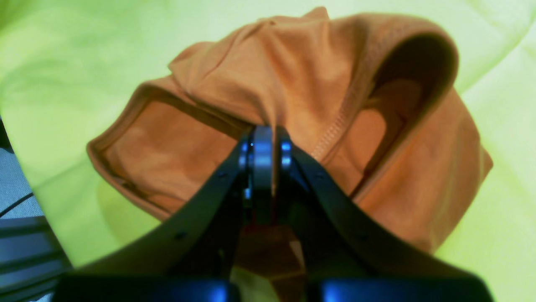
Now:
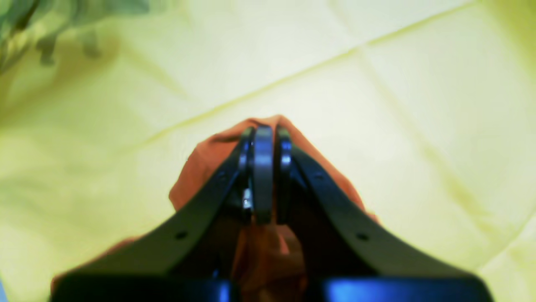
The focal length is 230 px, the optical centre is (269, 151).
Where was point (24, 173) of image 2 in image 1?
[42, 57]
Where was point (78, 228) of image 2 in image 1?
[111, 97]
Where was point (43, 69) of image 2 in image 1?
out of view
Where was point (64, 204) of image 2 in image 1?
[90, 78]
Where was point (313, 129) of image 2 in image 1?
out of view
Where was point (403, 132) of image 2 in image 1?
out of view
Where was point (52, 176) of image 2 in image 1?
[70, 55]
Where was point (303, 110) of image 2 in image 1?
out of view
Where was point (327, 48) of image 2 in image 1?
out of view
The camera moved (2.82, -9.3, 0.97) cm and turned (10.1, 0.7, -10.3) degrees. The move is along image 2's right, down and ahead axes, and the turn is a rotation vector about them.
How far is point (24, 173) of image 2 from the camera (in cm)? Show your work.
Match in image 1: (42, 57)
Lens distortion: small
With the camera's turn undone = (42, 57) rotated by (-10.1, -0.7, 10.3) degrees = (68, 64)
Shift in y = 64 − 173 = -109 px
Pixels from centre = 64 − 151 = -87 px
Depth = (focal length × move down − pixels from centre × move ahead) / shift = (230 × (-9.3) − (-87) × 0.97) / (-109) = (-2139 − (-84.39)) / (-109) = -2054.61 / (-109) = 18.8 cm
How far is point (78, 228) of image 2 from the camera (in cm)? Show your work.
Match in image 1: (111, 97)
Lens distortion: small
With the camera's turn undone = (111, 97) rotated by (-10.1, -0.7, 10.3) degrees = (121, 111)
Shift in y = 111 − 228 = -117 px
Pixels from centre = 111 − 151 = -40 px
Depth = (focal length × move down − pixels from centre × move ahead) / shift = (230 × (-9.3) − (-40) × 0.97) / (-117) = (-2139 − (-38.8)) / (-117) = -2100.2 / (-117) = 18.0 cm
